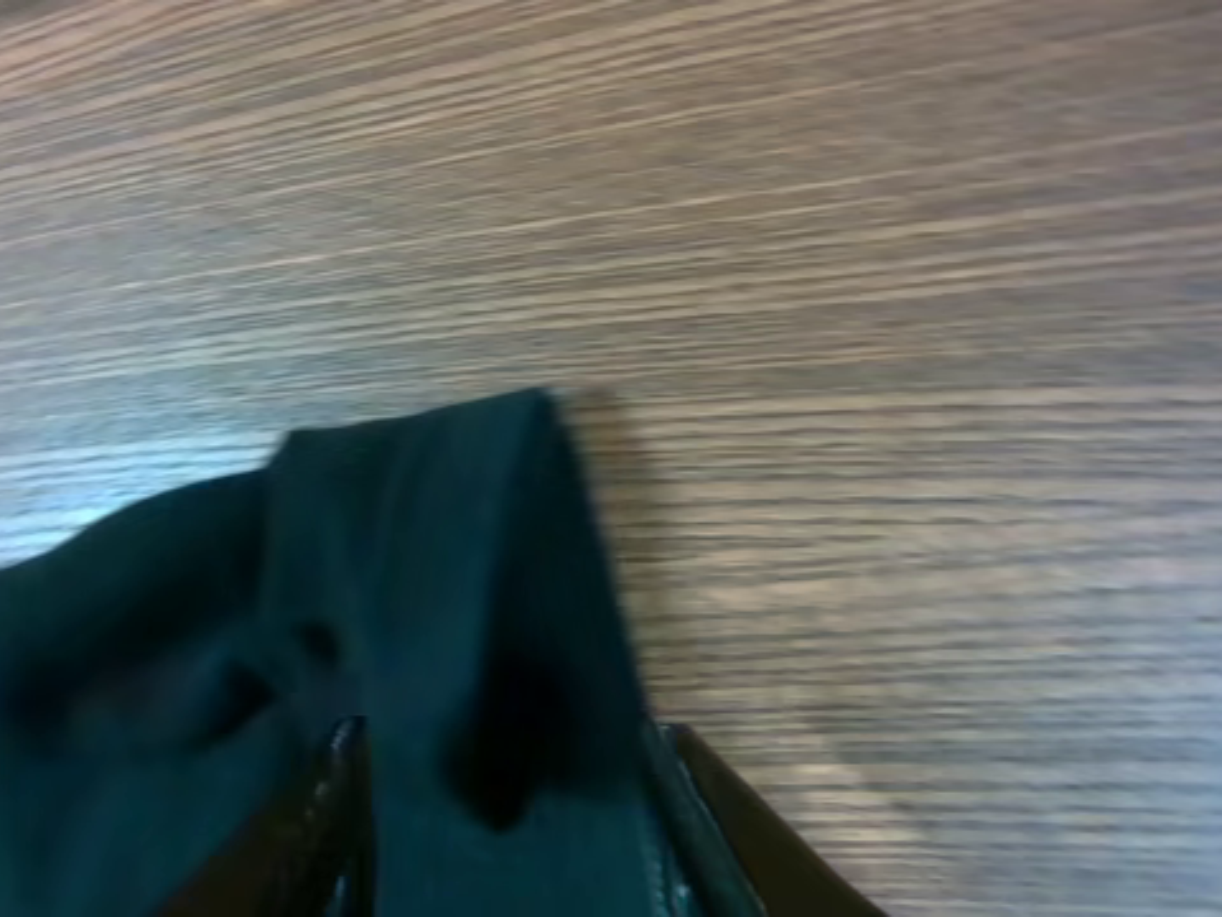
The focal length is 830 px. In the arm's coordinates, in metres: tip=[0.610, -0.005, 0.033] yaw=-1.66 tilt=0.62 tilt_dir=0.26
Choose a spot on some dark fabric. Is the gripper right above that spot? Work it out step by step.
Dark fabric: at (11, 737)
Spot straight below the gripper: (582, 711)
Offset right in the image ≈ -0.112 m
Offset up in the image ≈ -0.011 m
Image right, in the arm's axes = (cos(yaw), sin(yaw)) = (cos(-1.66), sin(-1.66)) = (-0.089, -0.996)
Image up, in the arm's axes = (-sin(yaw), cos(yaw)) = (0.996, -0.089)
Move = offset right · image right + offset up · image up = -0.112 · (-0.089, -0.996) + (-0.011) · (0.996, -0.089) = (-0.001, 0.113) m
Target = tip + move = (0.610, -0.005) + (-0.001, 0.113) = (0.609, 0.108) m
Distance to move = √((-0.001)² + 0.113²) = 0.113 m
Lined up (within 0.02 m)? 0.113 ≥ 0.02, so no
